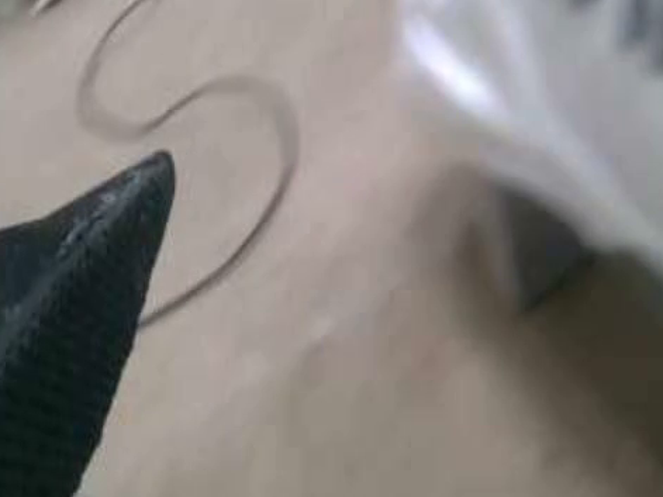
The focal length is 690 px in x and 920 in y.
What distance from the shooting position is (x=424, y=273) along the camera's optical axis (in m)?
0.839

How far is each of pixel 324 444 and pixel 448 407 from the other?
134 mm

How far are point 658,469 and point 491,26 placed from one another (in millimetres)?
343

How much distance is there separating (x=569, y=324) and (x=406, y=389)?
185 mm

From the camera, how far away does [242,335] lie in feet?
2.858

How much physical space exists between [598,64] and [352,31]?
834 millimetres

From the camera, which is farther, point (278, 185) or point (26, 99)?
point (26, 99)

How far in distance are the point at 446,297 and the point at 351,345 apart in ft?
0.389

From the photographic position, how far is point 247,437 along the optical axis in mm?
783

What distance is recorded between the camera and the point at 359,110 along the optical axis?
107.0cm

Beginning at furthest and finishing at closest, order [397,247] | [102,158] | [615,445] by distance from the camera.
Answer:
[102,158], [397,247], [615,445]

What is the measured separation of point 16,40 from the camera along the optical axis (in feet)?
5.347

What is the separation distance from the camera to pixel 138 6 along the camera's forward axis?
153.1 cm

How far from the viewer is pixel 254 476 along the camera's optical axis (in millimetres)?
752

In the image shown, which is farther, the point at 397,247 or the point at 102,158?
the point at 102,158

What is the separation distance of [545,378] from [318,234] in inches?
13.85

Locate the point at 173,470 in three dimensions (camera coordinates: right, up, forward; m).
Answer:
(-0.166, -0.177, 0.787)

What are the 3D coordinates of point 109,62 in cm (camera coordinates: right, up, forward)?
(-43.8, 28.2, 141.7)

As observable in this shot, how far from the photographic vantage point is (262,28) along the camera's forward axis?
1.307m

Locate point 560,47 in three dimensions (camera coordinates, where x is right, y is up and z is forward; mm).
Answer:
(155, 102, 445)

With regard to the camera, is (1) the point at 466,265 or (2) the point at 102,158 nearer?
(1) the point at 466,265

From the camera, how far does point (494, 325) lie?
76.1 centimetres

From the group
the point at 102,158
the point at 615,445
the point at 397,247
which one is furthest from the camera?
the point at 102,158
